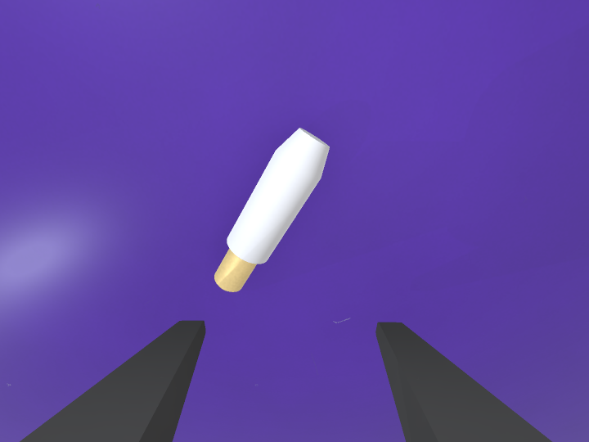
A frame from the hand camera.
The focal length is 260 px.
Please compute the straight-line distance between the surface at <430, 338> and the plug near <272, 207>. Use centimetres. A rough figure will do. Use a full sentence. -> Measured in 3D, the distance from the surface at <430, 338> to the plug near <272, 207> is 8 cm.
Compute the depth of the plug near <272, 207> in camera coordinates. Use centimetres. A rough figure will do. Use a full sentence. -> The z-distance from the camera to the plug near <272, 207> is 6 cm.
How much distance separates the camera from the surface at <51, 347> (centimetres)? A rough figure will do. Use a full sentence. -> The camera is separated from the surface at <51, 347> by 10 cm.
